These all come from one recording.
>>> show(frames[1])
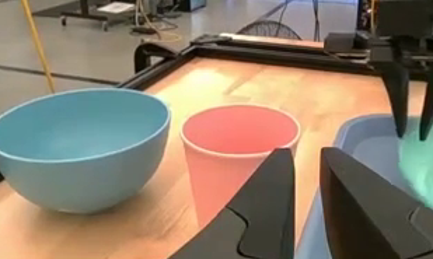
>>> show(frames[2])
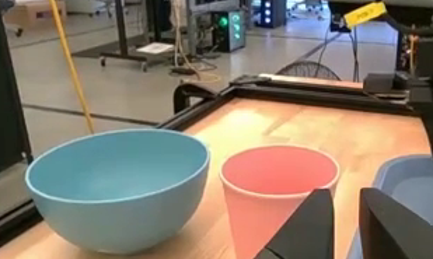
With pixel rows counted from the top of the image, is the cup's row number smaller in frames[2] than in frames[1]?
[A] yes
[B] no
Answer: [B] no
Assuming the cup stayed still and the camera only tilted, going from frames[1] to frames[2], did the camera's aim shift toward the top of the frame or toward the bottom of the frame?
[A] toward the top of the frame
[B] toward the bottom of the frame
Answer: [A] toward the top of the frame
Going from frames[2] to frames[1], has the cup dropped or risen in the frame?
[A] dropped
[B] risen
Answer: [B] risen
